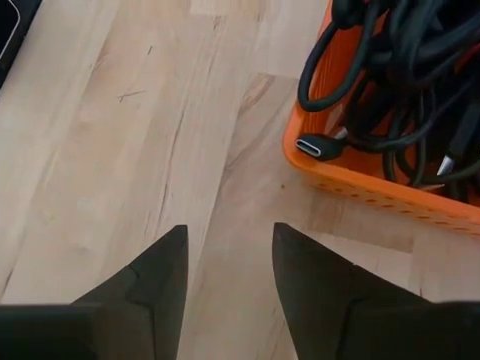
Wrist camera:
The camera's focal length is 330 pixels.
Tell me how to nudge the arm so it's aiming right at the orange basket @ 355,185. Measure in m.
0.039 m to the right, then 0.019 m up
